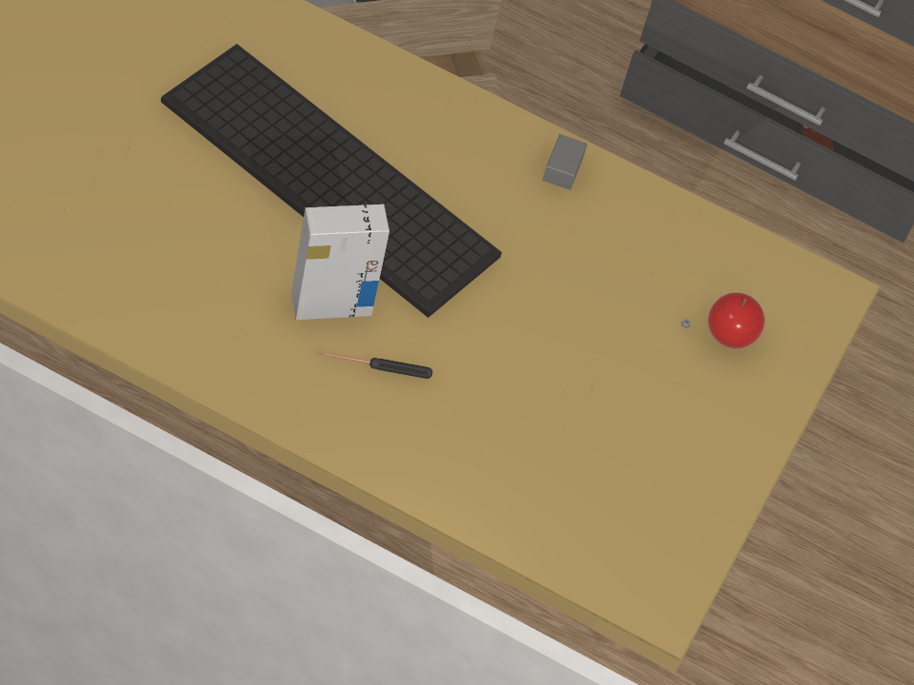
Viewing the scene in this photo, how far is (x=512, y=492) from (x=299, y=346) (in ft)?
0.972

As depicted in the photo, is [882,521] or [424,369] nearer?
[424,369]

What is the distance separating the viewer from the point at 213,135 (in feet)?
9.339

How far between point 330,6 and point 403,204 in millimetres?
1042

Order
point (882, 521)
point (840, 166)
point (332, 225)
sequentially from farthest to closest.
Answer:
1. point (840, 166)
2. point (882, 521)
3. point (332, 225)

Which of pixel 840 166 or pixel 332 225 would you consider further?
pixel 840 166

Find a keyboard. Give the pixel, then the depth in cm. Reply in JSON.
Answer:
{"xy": [329, 173], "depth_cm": 283.6}

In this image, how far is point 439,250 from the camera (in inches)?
110.01

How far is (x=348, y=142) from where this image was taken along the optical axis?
286.9cm

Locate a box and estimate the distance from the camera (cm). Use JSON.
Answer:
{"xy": [339, 261], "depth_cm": 264.7}

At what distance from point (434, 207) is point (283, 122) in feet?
0.702

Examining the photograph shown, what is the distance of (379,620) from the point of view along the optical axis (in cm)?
239.8

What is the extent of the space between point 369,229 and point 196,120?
354 mm

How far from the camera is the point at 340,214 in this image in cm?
262.0

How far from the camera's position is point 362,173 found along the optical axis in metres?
2.844

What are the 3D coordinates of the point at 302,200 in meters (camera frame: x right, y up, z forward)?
(-0.182, 0.167, 2.810)

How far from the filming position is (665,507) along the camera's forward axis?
265.6 cm

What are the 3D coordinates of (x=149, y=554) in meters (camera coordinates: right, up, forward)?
(-0.324, -0.224, 2.528)

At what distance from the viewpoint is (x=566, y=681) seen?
2.310m
